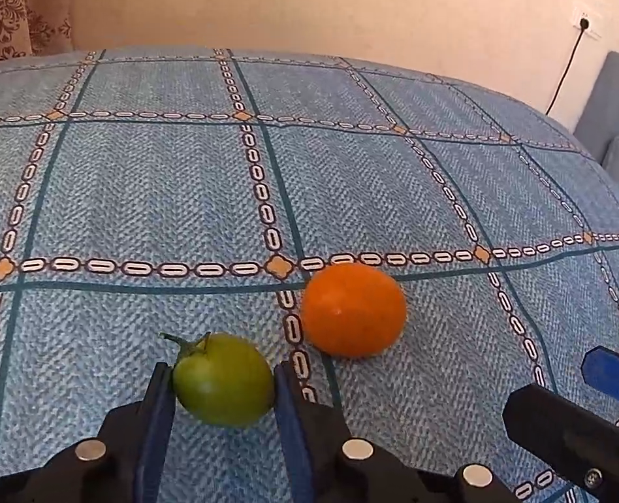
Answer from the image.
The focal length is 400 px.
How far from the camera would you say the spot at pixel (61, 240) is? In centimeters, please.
16 cm.
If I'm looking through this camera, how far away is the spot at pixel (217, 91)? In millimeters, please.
286 mm.
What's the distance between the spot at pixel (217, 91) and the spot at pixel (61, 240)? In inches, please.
7 in.
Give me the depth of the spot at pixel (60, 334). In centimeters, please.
13 cm.
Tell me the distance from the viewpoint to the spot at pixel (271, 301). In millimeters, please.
170 mm.
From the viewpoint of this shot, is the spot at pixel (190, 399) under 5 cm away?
No.
